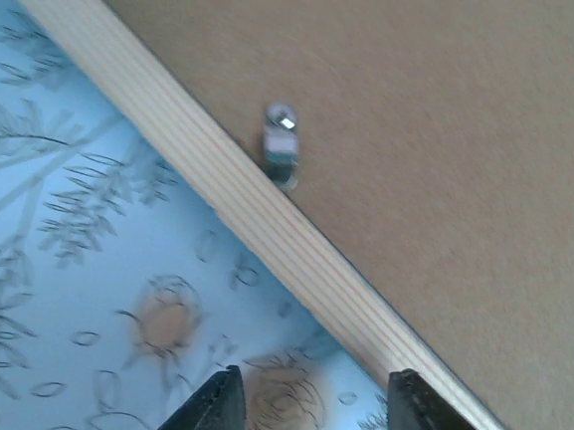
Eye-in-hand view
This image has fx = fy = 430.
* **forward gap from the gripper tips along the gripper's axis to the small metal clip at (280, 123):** 0.042 meters.
